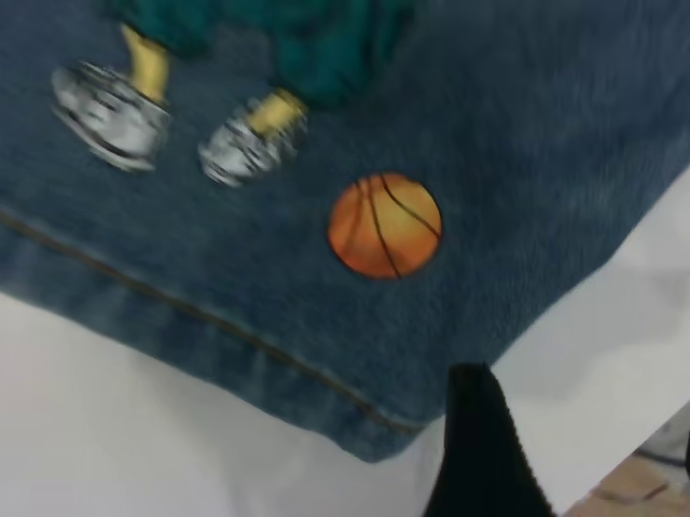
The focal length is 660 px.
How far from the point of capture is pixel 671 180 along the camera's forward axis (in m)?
0.165

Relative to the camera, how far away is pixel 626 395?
0.191 meters

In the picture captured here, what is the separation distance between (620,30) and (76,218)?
0.429ft

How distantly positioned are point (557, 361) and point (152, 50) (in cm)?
13.1

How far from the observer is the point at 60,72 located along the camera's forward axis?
0.142 m

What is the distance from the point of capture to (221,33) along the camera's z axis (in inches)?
5.65

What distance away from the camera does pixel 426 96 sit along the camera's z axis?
15.2 cm

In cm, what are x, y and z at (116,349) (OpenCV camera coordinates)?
(-6.0, 2.2, 17.1)

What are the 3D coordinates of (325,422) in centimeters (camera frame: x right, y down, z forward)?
(-0.7, 4.3, 18.2)

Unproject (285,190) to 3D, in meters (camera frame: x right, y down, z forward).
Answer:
(-0.016, -0.018, 0.157)

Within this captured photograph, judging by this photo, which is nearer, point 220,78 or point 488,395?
point 488,395

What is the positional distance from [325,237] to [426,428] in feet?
0.206

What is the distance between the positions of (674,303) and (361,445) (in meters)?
0.094

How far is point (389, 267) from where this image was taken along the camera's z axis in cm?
16.8

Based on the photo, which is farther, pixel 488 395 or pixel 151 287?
pixel 151 287

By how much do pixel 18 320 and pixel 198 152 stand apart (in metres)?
0.063

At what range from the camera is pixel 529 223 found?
6.49 inches

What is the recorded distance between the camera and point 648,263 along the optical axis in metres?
0.176

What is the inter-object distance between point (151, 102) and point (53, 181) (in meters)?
0.029

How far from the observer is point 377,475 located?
0.650 feet

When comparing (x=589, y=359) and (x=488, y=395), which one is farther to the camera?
(x=589, y=359)
